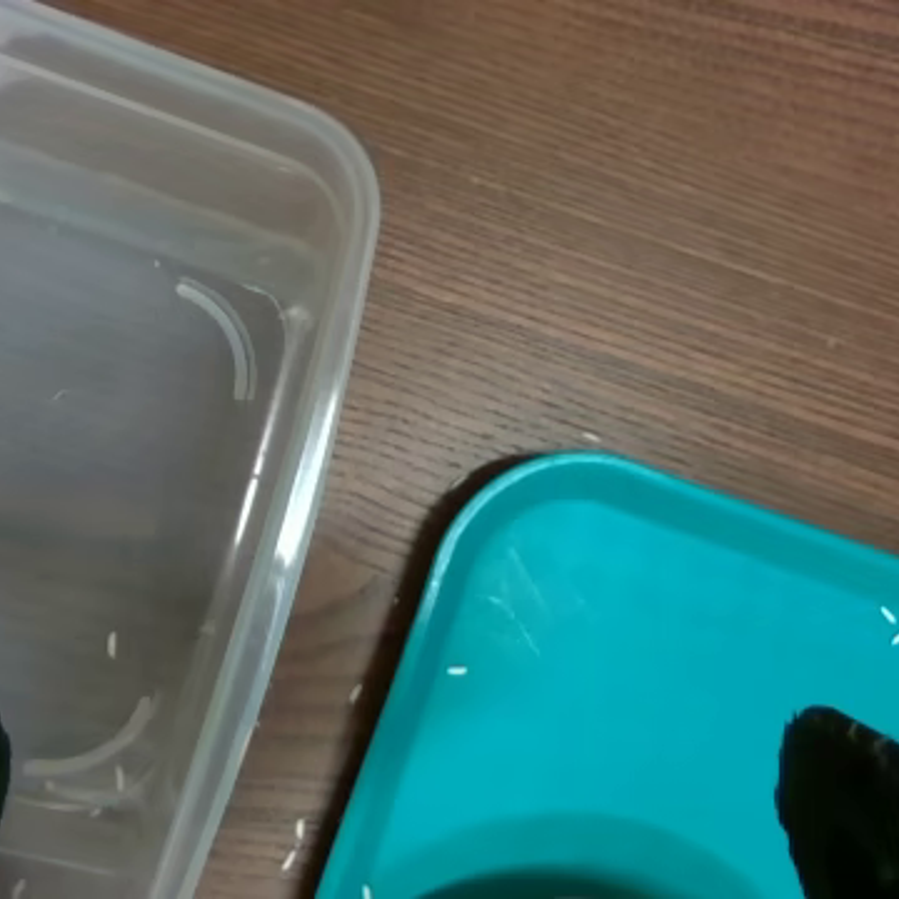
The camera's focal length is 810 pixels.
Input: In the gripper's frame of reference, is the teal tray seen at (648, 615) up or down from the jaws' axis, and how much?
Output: 3.6 inches down
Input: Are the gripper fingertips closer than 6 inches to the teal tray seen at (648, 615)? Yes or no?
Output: no
